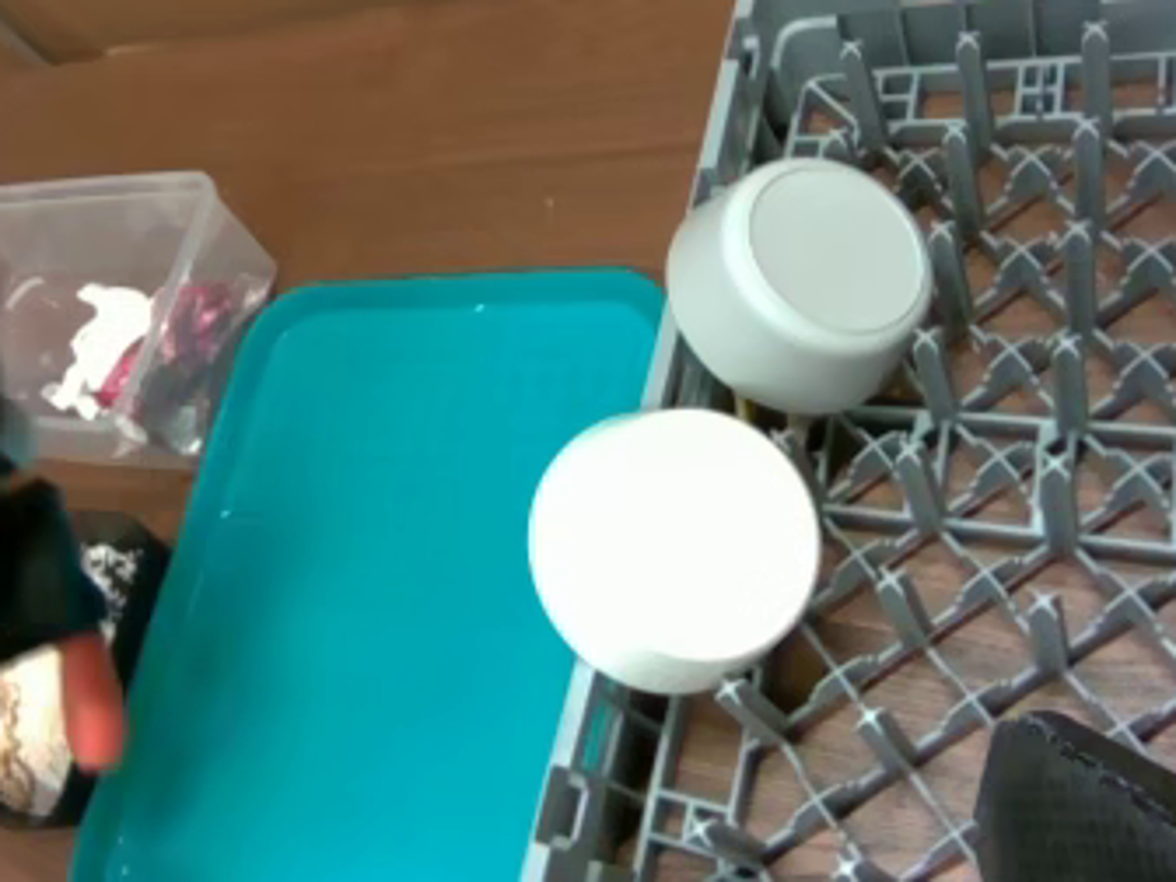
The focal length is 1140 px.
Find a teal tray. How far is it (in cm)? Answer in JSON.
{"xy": [313, 810], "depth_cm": 58.5}
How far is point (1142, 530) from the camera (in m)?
0.467
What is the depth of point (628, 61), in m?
0.735
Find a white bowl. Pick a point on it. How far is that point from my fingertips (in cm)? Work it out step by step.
Where the fingertips would meet: at (443, 769), depth ≈ 9.5 cm
White bowl: at (796, 253), depth ≈ 48.0 cm
Ahead = object depth − fingertip depth = 48.0 − 9.5 = 38.5 cm
Right of the fingertips ≈ 14.8 cm
Down from the fingertips ≈ -7.6 cm
Straight-line distance = √(ahead² + right² + down²) = √(38.5² + 14.8² + (-7.6)²) = 41.9 cm
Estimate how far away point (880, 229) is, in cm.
48.9
